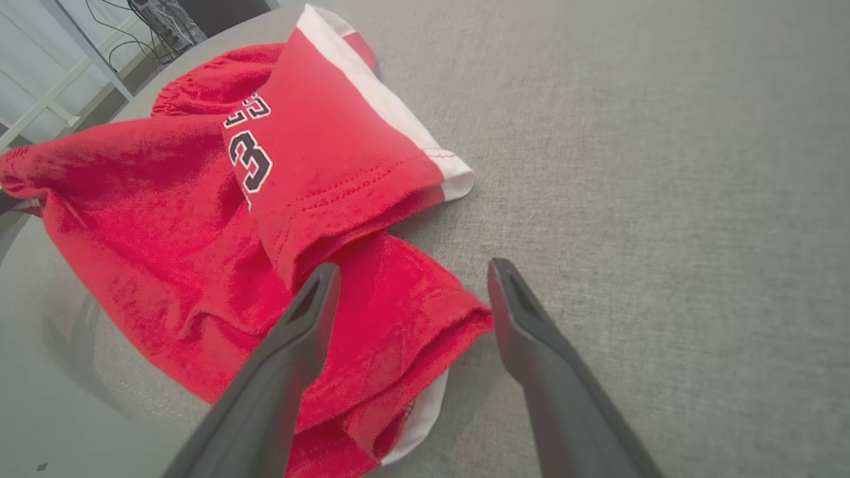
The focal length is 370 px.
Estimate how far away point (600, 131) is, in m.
0.14
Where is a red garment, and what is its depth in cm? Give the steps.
Pixel: (192, 264)
Edges: (141, 351), (417, 122)
Span in pixels = sqrt((417 - 141)^2 + (351 - 122)^2) = 359 px
True span ≈ 16.0 cm
Depth = focal length * true span / span in pixels = 370 * 16.0 / 359 = 16.5 cm
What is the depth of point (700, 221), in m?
0.11
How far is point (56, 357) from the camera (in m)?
0.26
